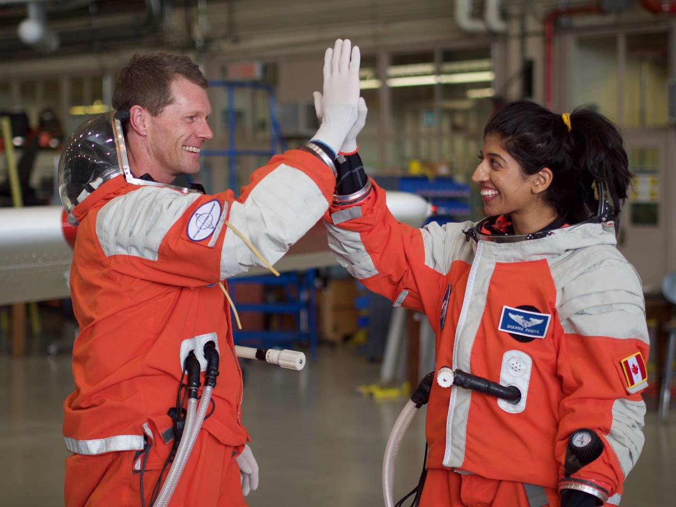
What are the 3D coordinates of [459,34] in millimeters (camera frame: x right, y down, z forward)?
(1474, -2657, 8695)

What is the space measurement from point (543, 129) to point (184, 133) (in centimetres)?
79

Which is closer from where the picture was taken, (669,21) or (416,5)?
(669,21)

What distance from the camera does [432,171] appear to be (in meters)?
8.43

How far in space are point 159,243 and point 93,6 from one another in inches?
407

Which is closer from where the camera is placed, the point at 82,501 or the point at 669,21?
the point at 82,501

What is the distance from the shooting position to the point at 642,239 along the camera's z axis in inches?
304

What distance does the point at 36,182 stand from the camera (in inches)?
376

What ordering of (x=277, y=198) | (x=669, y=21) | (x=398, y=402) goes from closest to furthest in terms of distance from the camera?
(x=277, y=198)
(x=398, y=402)
(x=669, y=21)

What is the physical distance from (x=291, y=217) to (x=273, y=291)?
6559mm

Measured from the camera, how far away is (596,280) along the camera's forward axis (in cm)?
144

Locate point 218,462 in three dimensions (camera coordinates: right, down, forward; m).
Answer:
(-0.26, 0.45, 1.54)

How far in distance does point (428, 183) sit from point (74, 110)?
7081 millimetres

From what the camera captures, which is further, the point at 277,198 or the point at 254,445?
the point at 254,445

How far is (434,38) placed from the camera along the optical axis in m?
8.86

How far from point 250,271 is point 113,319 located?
2.99 metres

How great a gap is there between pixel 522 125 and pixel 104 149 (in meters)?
0.90

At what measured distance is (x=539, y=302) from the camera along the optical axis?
150cm

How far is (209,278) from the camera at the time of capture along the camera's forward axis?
136 cm

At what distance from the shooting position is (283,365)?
63.4 inches

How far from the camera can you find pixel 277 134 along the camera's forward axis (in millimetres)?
7340

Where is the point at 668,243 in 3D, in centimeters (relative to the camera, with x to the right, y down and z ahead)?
(350, -11, 759)

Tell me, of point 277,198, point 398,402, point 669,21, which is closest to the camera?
point 277,198
